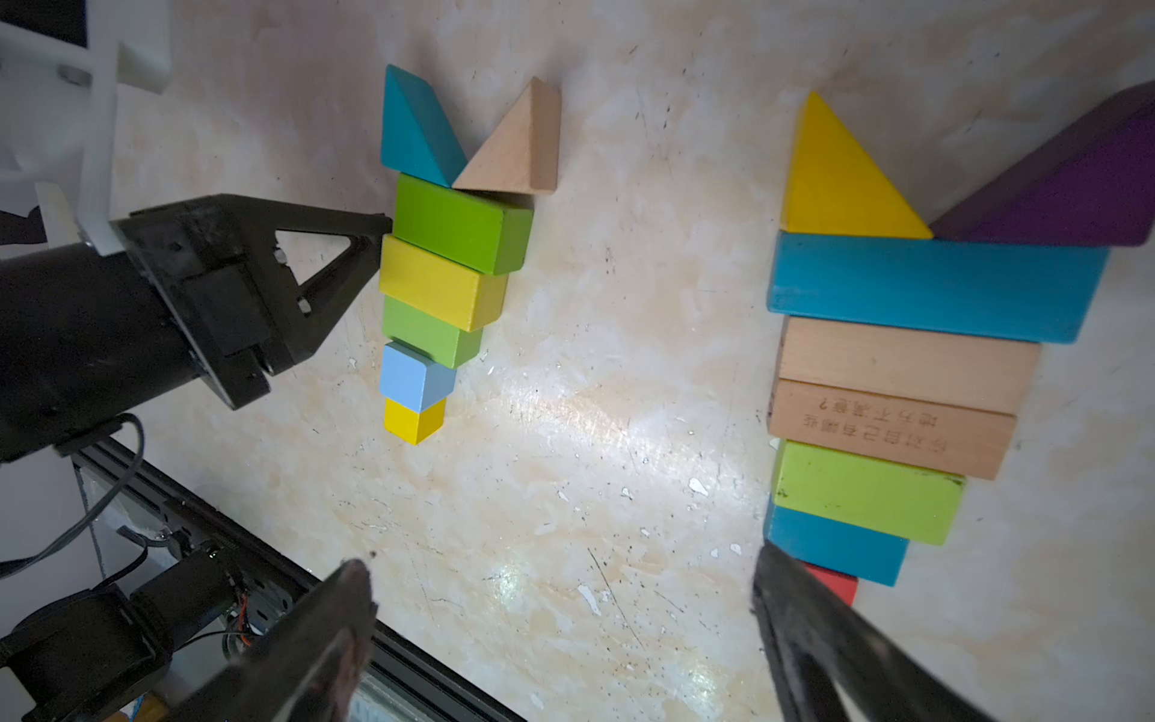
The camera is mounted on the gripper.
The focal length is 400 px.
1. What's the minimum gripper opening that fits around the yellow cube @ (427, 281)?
about 2.8 cm
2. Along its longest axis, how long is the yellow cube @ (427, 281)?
about 6.5 cm
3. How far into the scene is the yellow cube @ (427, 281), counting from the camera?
about 20.3 cm
